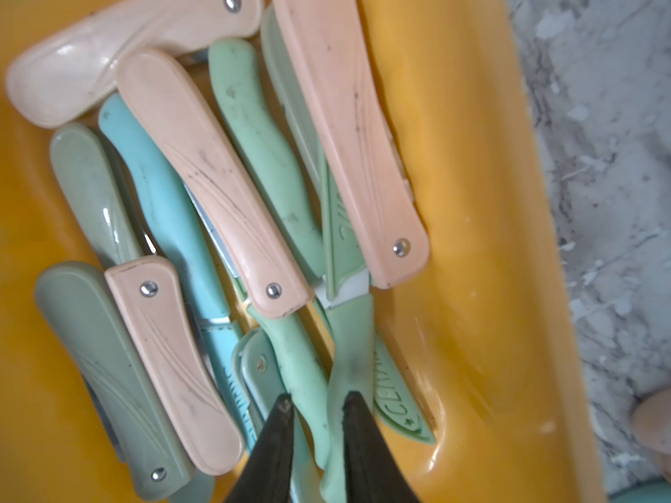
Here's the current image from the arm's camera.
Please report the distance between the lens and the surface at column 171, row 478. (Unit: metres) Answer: 0.109 metres, roughly.
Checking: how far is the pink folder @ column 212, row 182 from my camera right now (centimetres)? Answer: Close to 9.5 centimetres.
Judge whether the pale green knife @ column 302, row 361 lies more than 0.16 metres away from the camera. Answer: no
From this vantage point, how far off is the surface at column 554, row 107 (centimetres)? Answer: The depth is 11.3 centimetres.
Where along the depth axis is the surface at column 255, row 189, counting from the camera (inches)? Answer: It's 3.9 inches away.
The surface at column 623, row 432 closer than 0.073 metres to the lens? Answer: no
